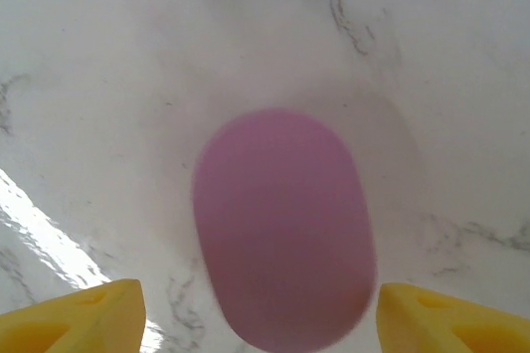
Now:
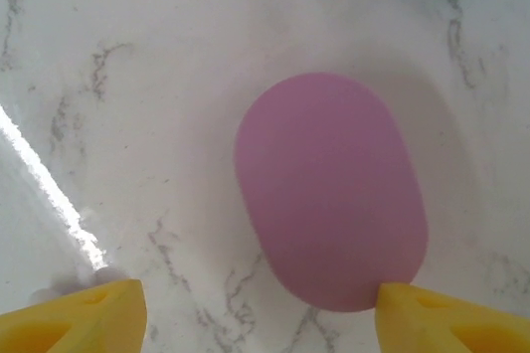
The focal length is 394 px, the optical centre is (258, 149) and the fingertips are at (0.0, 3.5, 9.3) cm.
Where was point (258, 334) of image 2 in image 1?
[209, 337]
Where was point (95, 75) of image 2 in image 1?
out of view
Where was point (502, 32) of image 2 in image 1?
out of view
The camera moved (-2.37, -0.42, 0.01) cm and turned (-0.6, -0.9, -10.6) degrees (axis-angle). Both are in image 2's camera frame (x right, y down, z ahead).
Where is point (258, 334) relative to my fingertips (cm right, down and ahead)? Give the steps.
In image 1: (209, 337)
Lens distortion: small
Without the rotation = (209, 337) rotated by (0.6, 0.9, 10.6) degrees = (182, 320)
Parallax in x = 182 − 258 = -76 px
Pixels from centre = 182 − 258 = -76 px
Depth = (focal length × move right − pixels from centre × move ahead) / parallax = (394 × (-2.37) − (-76) × 0.01) / (-76) = (-933.78 − (-0.76)) / (-76) = -933.02 / (-76) = 12.3 cm
Right of the camera = (x − centre x) × depth / focal length = (258 − 258) × 12.3 / 394 = 0.0 cm
Down from the camera = (y − centre y) × depth / focal length = (334 − 149) × 12.3 / 394 = 5.8 cm
Offset = (right, down, depth) − fingertips = (0.0, 5.8, 12.3) − (0.0, 3.5, 9.3) = (0.0, 2.3, 3.0) cm
Between the fingers? no
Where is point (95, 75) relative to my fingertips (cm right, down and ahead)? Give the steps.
In image 1: out of view, so can't triangulate
Depth by eye ≈ 12.0 cm
Right of the camera = (x − centre x) × depth / focal length = (95 − 258) × 12.0 / 394 = -5.0 cm
Down from the camera = (y − centre y) × depth / focal length = (75 − 149) × 12.0 / 394 = -2.3 cm
Offset = (right, down, depth) − fingertips = (-5.0, -2.3, 12.0) − (0.0, 3.5, 9.3) = (-5.0, -5.8, 2.7) cm
Between the fingers? no
